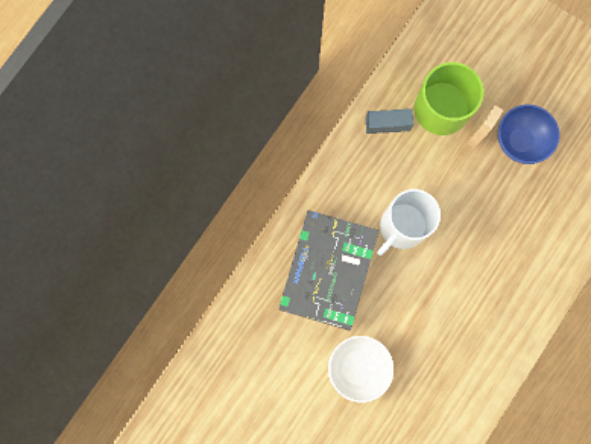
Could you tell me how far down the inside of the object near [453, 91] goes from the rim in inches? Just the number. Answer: 3.0
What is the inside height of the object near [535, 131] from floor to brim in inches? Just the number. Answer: 1.4
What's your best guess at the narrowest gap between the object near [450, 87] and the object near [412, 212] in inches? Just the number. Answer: 5.4
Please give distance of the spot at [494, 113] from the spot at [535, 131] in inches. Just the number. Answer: 5.8
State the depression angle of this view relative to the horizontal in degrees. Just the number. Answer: 79
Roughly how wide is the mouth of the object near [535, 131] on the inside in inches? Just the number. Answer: 3.9
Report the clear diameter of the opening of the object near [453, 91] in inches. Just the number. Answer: 3.7
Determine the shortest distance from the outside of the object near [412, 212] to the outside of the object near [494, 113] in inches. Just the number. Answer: 5.9
